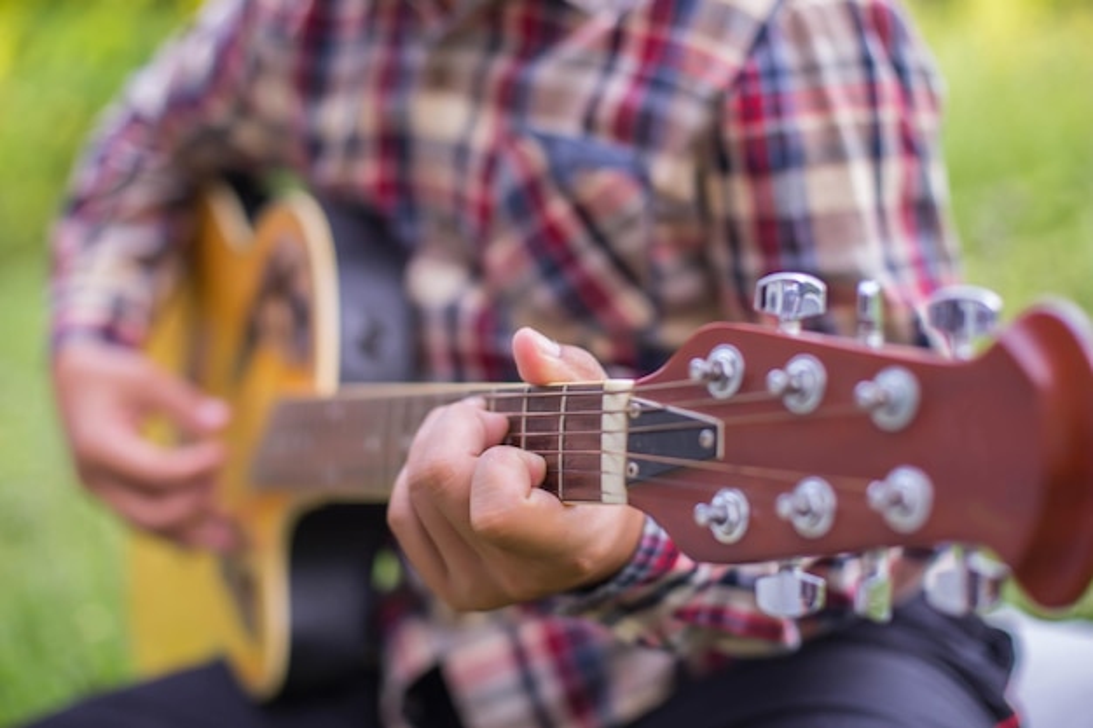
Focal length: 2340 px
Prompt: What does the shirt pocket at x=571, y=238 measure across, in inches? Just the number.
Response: 4.2

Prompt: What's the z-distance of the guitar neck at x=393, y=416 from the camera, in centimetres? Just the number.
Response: 132.5

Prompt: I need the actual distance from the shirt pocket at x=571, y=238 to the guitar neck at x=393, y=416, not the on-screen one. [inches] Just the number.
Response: 7.1

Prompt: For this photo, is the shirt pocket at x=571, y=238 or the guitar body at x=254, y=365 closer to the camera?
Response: shirt pocket

